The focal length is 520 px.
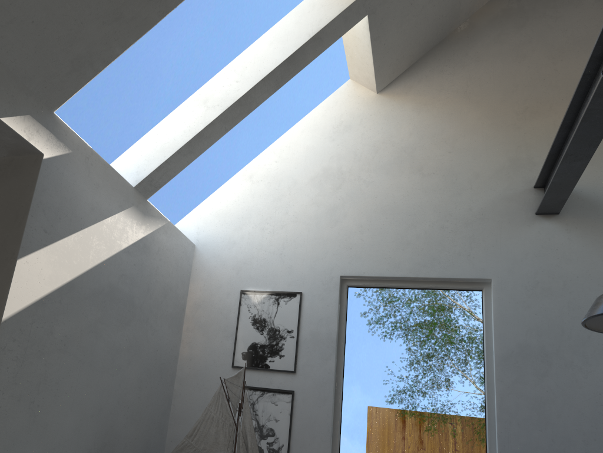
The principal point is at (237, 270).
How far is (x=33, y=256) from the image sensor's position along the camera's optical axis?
2.42m

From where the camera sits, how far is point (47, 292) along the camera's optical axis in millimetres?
2518

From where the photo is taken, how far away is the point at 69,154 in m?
2.66

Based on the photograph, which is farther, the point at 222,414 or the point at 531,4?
the point at 531,4

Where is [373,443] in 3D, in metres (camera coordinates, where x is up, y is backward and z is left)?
(-1.12, -3.36, -0.87)

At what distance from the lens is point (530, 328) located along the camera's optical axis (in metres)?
3.20

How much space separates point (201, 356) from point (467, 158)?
7.89ft

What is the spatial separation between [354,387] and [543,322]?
124cm

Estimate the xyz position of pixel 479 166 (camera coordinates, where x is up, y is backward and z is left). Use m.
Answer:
(0.73, -3.63, -1.71)

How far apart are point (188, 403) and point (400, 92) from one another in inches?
113

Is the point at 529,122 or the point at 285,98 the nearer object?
the point at 529,122

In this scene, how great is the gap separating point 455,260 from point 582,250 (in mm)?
742

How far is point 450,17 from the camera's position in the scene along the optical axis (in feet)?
12.8

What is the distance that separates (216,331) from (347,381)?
1.01 meters

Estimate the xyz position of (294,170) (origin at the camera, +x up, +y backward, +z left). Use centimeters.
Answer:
(80, -409, -46)

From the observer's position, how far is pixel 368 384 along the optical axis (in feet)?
11.4

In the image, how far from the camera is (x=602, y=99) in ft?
7.52

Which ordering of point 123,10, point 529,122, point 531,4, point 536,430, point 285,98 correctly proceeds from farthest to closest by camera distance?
point 285,98, point 531,4, point 529,122, point 536,430, point 123,10

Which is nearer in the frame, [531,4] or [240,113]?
[240,113]

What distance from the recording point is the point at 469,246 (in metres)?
3.47

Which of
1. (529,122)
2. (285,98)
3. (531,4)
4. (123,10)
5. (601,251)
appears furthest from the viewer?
(285,98)

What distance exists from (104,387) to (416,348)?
80.1 inches

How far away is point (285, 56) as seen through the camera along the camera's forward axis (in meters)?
3.21
